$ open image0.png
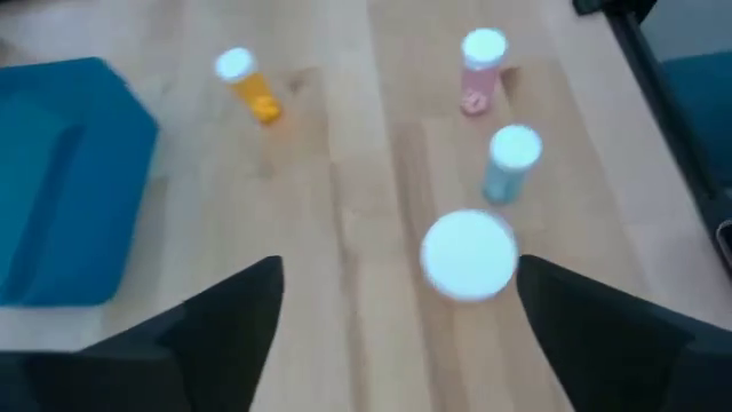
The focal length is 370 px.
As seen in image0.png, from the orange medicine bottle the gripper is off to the right.
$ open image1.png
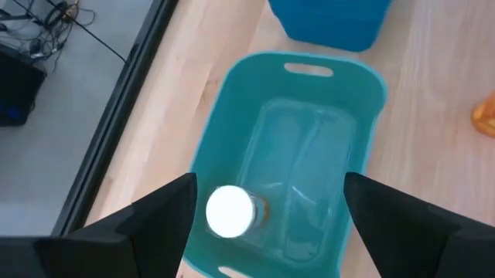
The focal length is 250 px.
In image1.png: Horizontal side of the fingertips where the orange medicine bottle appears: right
